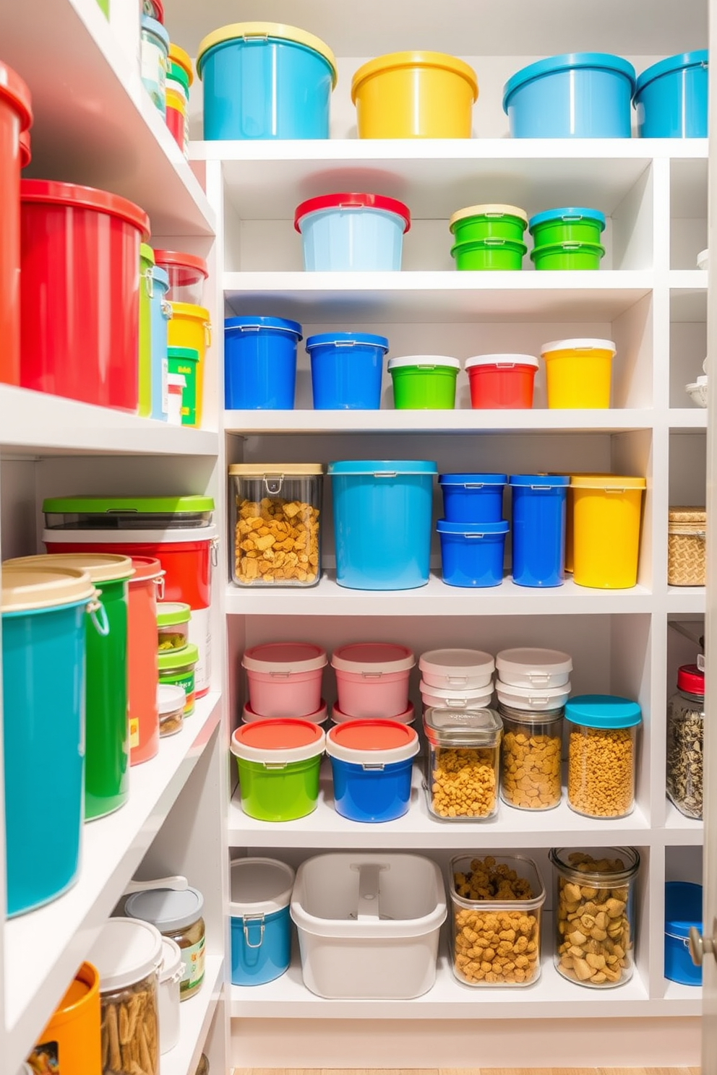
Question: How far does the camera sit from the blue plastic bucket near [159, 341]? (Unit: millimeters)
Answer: 1310 millimeters

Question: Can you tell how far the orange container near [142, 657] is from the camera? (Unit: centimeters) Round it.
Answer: 122 centimeters

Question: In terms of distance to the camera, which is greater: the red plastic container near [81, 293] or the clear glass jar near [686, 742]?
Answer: the clear glass jar

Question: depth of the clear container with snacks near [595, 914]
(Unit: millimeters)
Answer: 1707 millimeters

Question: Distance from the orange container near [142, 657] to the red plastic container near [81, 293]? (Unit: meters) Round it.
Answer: 0.40 meters

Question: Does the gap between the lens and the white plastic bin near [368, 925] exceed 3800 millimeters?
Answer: no

